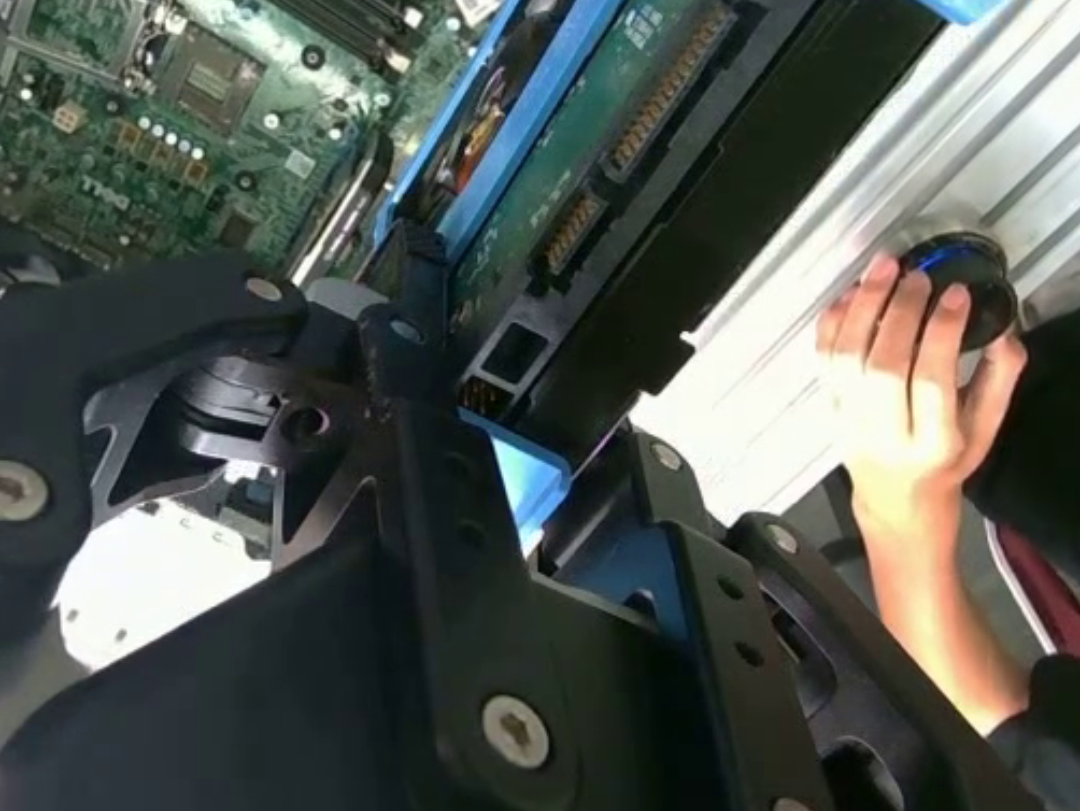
- How wide is the square chip located at (209, 76), so I know how far to open the claw? Tell me briefly.
- Probably around 4.1 cm.
